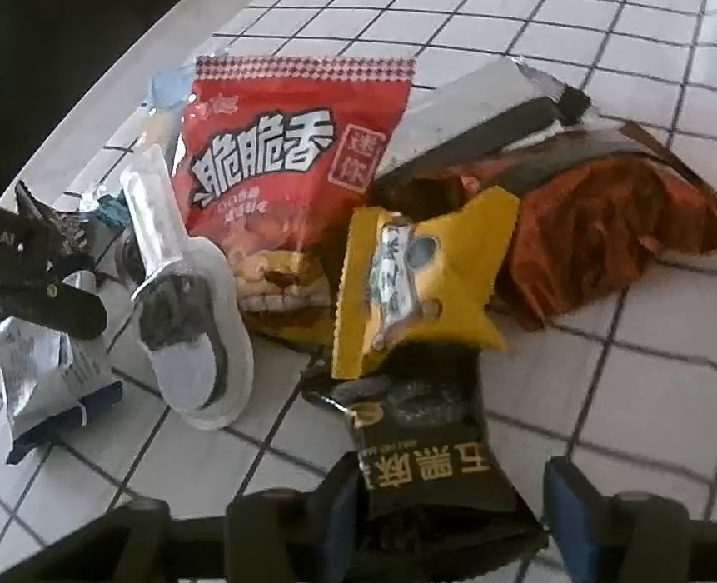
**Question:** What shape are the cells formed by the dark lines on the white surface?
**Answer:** Roughly square

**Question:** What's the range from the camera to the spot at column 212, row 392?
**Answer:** 20.8 cm

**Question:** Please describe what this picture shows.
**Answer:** Several packaged items in red, yellow, black, orange-brown and white wrappers lie in a pile on a white surface with a dark grid, with parts of a dark gripper visible at the edges.

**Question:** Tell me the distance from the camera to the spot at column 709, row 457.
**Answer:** 15.9 cm

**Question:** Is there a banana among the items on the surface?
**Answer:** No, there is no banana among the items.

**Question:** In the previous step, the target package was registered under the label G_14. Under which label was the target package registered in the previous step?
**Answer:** The target package was registered under the label G_14.

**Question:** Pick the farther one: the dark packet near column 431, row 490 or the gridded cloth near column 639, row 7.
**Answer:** the gridded cloth

